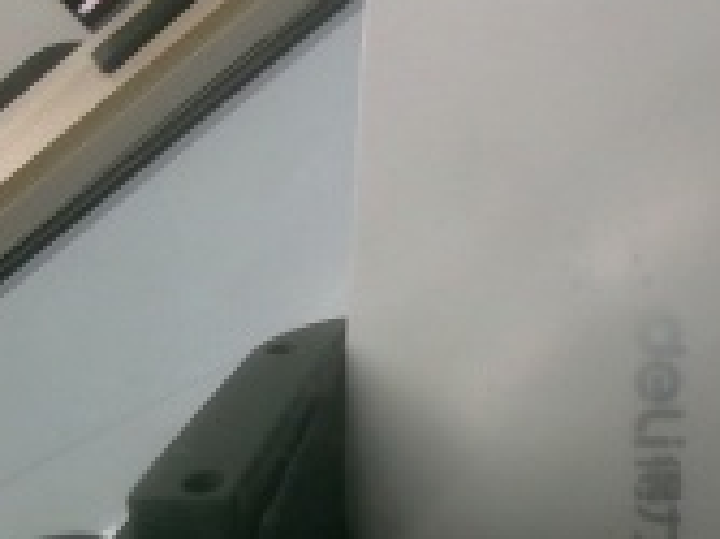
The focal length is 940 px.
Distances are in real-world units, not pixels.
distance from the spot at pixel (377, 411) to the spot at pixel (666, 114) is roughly 4 cm
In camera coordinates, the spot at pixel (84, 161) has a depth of 131 cm.
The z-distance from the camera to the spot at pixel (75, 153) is 131 cm.
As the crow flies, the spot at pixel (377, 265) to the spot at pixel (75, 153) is 127 cm.
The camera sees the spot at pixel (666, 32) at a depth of 9 cm.
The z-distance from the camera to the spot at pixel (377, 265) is 9 cm.
